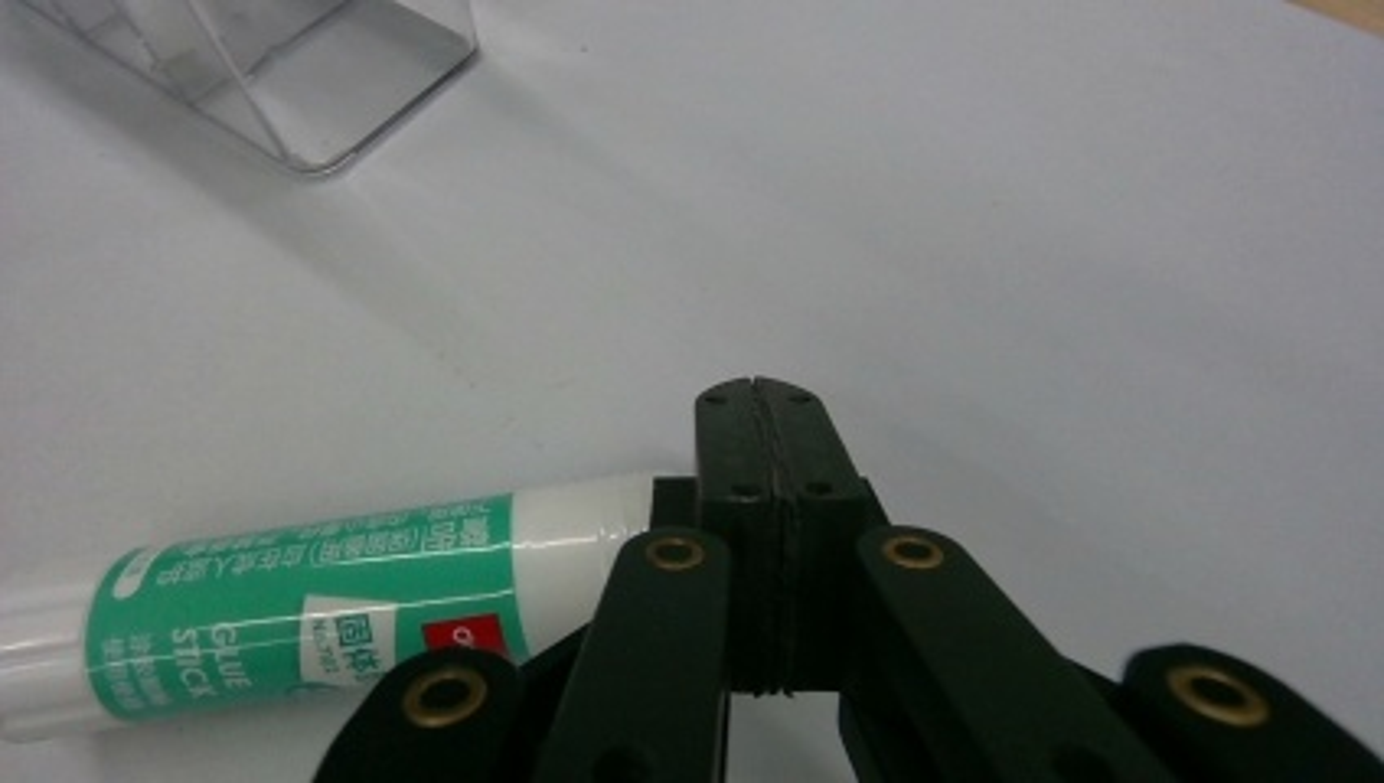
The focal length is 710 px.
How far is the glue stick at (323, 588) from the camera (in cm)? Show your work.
Actual size ≈ 2.2 cm
Opposite edges: (313, 527), (339, 685)
Apparent size = √((339 - 313)² + (685 - 527)²) = 160 px
Depth = focal length · actual size / apparent size = 710 · 2.2 / 160 = 9.8 cm
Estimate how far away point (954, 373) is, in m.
0.144
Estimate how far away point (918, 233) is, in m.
0.160
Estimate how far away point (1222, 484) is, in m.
0.134
